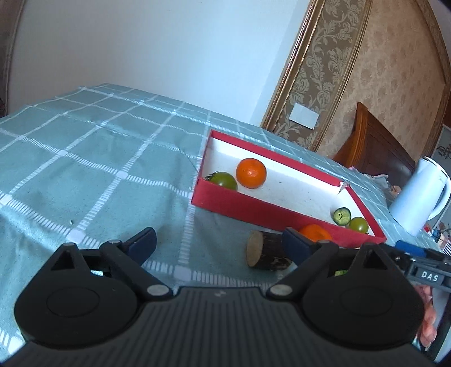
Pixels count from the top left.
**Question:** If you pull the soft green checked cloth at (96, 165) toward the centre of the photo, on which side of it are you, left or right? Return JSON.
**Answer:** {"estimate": "right"}

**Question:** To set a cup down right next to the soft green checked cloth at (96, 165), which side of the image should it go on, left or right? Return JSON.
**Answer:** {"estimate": "left"}

